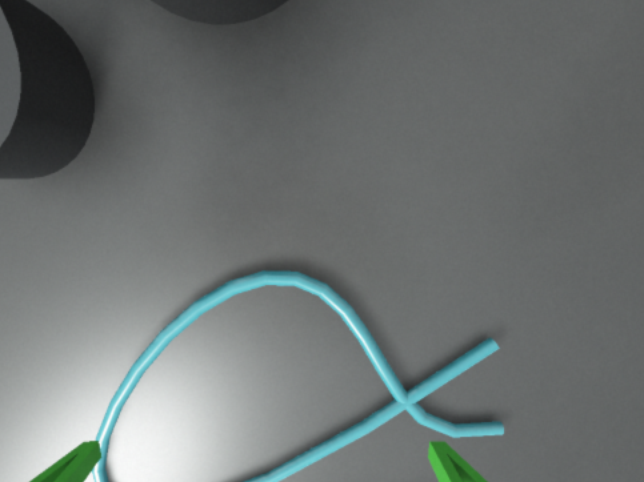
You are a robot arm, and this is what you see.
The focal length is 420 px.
- What offset, measured in the gripper's frame, separates the fingertips from point x=611, y=456?
- right: 16 cm, down: 5 cm and forward: 7 cm
- I want to point straight at point x=162, y=112. In my camera view, up or down?
- up
- Is the closest approach of the TCP's axis to point x=204, y=374 within 2 cm?
- no
- How much lateral travel brings the tool tip in line with point x=162, y=112?
- left: 4 cm
- Determine the axial distance between the fingertips and point x=162, y=112.
- 6 cm
